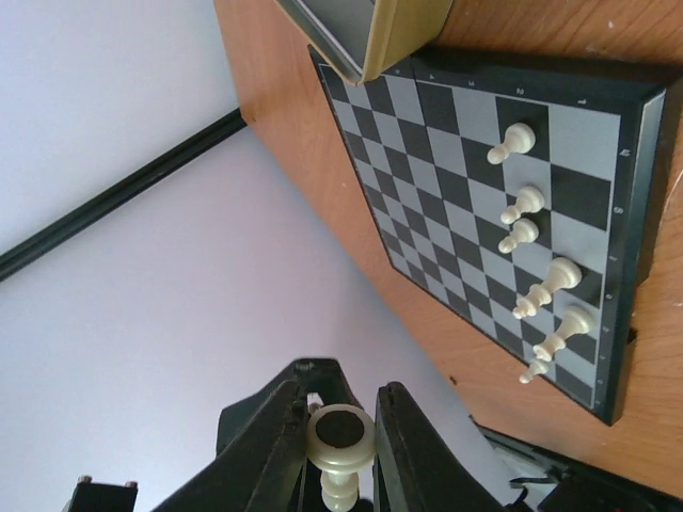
> distance from camera to the spot at pixel (510, 160)?
a: 23.3 cm
b: 50.1 cm
a: 23.3 cm
> camera to the board near (447, 160) distance pls
a: 181.3 cm
b: 52.8 cm
c: 97.9 cm
d: 28.5 cm
d: 28.5 cm
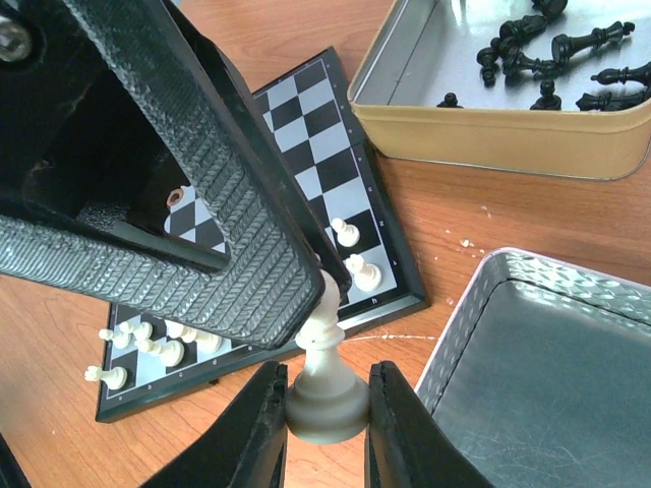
> distance from camera to the spot at pixel (490, 129)?
a: 23.5 cm
b: 14.2 cm
a: 23.5 cm
> camera to the silver tin near (478, 300) distance pls
a: 21.7 cm
b: 14.3 cm
c: 9.4 cm
a: 21.7 cm
